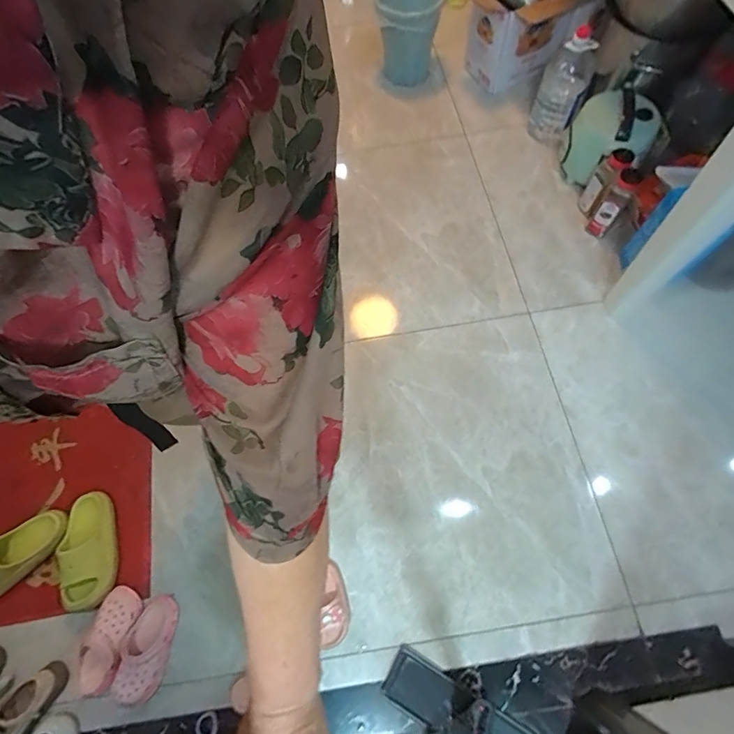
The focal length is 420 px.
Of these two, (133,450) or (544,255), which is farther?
(544,255)

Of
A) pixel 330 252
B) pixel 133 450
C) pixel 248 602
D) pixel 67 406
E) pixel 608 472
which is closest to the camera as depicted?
pixel 330 252

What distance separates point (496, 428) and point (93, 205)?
110.5 centimetres

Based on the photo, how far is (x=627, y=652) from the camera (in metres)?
0.943

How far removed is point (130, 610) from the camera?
0.987 meters

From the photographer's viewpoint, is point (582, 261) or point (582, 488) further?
point (582, 261)

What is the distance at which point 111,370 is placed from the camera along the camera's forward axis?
20.5cm

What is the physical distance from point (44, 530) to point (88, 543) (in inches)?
5.15

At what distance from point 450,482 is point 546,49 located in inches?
61.77

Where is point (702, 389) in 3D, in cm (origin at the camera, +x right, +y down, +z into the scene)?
(89.3, 6.0, 111.1)

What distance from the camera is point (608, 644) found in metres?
0.932

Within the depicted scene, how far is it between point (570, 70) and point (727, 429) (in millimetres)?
1153

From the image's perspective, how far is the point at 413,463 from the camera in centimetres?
111.6

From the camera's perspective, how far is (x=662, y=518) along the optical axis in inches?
39.60

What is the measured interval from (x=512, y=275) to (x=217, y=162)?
4.246 ft

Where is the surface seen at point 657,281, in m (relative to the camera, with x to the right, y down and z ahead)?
(0.840, -0.247, 1.206)

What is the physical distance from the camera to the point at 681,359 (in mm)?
1171

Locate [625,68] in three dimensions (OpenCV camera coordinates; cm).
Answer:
(75.6, -87.3, 122.0)

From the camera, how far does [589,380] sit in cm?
115.5

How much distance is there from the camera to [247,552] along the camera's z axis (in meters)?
0.281

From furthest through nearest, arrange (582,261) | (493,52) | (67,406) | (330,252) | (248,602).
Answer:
(493,52) → (582,261) → (67,406) → (248,602) → (330,252)

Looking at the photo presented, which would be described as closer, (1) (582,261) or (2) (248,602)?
(2) (248,602)

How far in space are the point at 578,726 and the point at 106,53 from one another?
46.11 inches
